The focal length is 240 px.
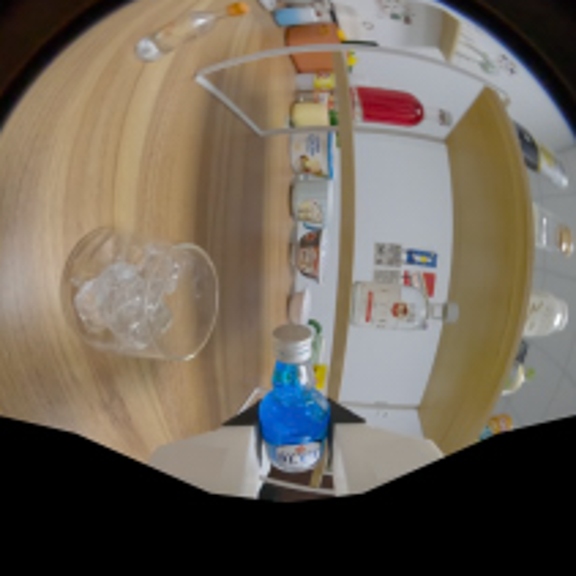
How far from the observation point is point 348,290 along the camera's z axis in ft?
0.536

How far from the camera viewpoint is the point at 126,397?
14.8cm

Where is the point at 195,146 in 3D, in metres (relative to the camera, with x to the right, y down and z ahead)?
(-0.098, -0.150, 0.205)

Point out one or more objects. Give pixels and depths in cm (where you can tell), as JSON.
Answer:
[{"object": "ice glass", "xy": [140, 298]}, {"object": "blue bottle", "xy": [293, 410], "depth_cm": 9.3}]

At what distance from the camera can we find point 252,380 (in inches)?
16.75

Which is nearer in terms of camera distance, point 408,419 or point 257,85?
point 257,85

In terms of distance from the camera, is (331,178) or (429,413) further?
(331,178)

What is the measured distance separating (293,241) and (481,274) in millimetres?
478

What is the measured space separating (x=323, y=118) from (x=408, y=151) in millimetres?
1663

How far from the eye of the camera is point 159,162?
0.165 m

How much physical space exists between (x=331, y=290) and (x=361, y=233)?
21.81 inches

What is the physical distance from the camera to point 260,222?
402 millimetres

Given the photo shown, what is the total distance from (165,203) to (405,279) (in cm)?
199.9

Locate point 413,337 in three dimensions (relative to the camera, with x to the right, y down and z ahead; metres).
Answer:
(1.133, 0.444, 1.914)

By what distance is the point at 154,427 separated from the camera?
0.577 feet

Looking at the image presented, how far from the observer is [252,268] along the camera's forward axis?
1.268 feet

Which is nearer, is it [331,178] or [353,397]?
[331,178]

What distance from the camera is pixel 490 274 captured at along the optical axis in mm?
188
